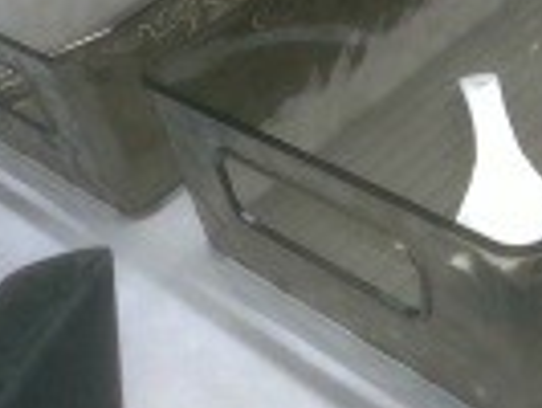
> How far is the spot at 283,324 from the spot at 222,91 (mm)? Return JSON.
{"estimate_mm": 84}
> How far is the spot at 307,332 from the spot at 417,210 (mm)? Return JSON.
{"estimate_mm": 93}
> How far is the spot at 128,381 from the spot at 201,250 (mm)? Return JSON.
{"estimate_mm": 62}
